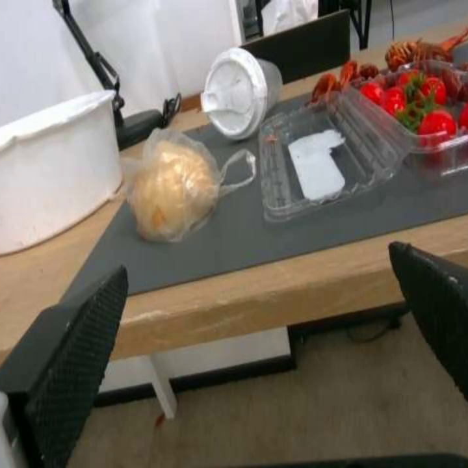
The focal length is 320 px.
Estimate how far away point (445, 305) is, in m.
0.09
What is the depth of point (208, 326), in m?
0.21
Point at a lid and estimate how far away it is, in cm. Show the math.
Location: (233, 99)
Endpoints: (205, 83), (266, 103)
Size in pixels = √((266 − 205)² + (103 − 83)²) = 64 px
Actual size ≈ 8.7 cm
Distance = focal length × actual size / size in pixels = 320 × 8.7 / 64 = 43.5 cm
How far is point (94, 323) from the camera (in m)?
0.09
